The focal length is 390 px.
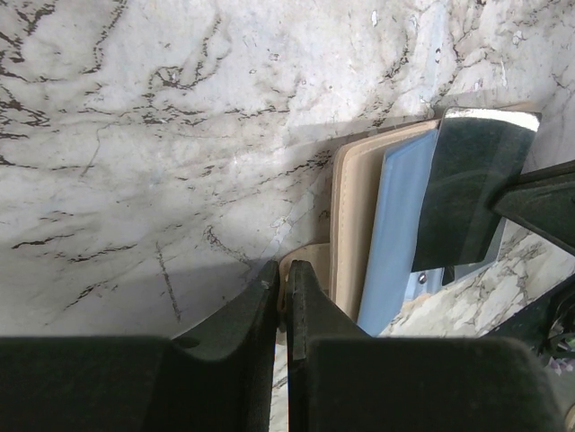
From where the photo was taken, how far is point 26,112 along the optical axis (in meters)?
0.093

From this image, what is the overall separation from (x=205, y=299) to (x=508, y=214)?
0.512ft

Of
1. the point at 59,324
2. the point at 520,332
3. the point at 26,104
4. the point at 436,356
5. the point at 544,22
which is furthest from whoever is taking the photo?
the point at 520,332

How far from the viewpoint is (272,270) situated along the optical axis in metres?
0.131

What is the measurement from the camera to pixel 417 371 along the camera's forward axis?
0.102 ft

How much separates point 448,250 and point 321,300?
0.124 metres

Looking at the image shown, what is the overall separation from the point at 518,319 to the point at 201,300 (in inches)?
12.50

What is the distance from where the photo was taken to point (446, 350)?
3.2 centimetres

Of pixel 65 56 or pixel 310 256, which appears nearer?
pixel 65 56

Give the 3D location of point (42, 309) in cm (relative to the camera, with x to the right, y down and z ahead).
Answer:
(-6.8, 2.6, 11.0)

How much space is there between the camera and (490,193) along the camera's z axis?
0.195 meters

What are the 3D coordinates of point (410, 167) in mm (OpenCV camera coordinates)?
(50, -19, 156)

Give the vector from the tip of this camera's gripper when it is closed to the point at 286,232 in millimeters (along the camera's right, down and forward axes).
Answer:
(0, -14, 0)

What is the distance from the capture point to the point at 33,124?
94 millimetres

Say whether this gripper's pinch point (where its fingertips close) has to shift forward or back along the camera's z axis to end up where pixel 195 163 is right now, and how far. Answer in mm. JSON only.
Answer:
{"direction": "back", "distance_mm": 29}

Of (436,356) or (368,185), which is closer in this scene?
(436,356)

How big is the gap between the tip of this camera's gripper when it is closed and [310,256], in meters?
0.013

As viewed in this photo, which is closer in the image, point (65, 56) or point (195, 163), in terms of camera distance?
point (65, 56)

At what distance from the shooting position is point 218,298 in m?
0.143

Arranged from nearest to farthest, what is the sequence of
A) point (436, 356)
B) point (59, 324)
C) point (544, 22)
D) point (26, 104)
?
point (436, 356) < point (26, 104) < point (59, 324) < point (544, 22)

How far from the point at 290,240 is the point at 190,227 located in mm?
42

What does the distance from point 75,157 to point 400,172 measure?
0.359 ft

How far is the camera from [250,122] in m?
0.125

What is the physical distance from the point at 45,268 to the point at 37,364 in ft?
0.284

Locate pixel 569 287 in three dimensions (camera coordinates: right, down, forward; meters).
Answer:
(0.287, 0.073, 0.379)

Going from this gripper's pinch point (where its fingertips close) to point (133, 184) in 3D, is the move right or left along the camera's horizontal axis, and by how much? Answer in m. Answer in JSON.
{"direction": "left", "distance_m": 0.043}

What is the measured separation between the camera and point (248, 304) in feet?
0.321
